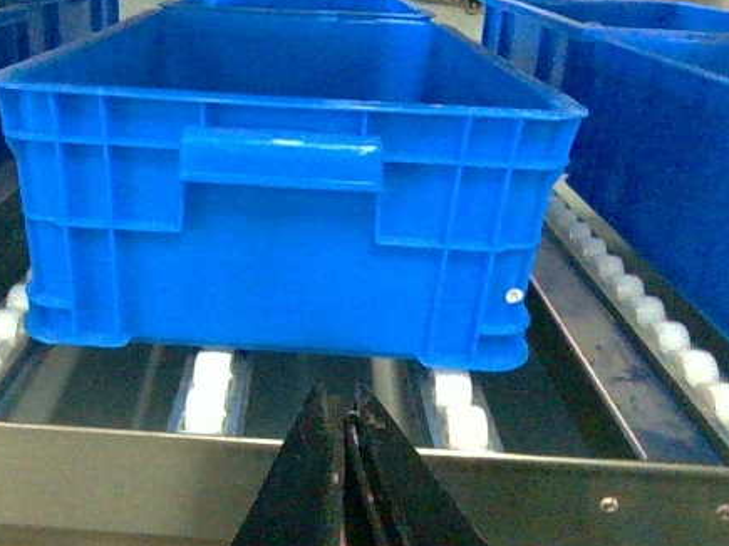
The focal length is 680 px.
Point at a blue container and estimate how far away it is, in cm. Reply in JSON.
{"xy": [334, 195], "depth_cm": 36.4}
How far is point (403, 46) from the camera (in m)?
0.734
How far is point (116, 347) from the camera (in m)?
0.438
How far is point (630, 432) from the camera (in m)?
0.335
